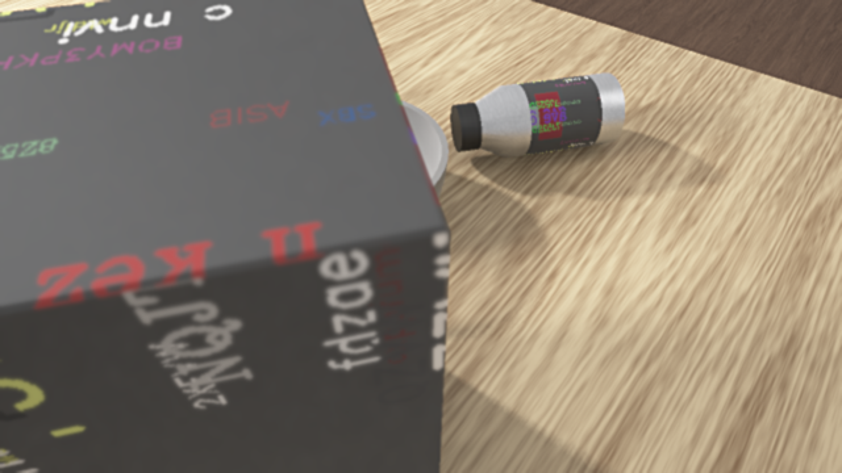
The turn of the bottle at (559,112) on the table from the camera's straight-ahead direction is 79°.
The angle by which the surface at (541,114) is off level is 49°.
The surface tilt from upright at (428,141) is 8°.
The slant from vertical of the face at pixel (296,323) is 0°.
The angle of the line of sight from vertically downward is 42°.
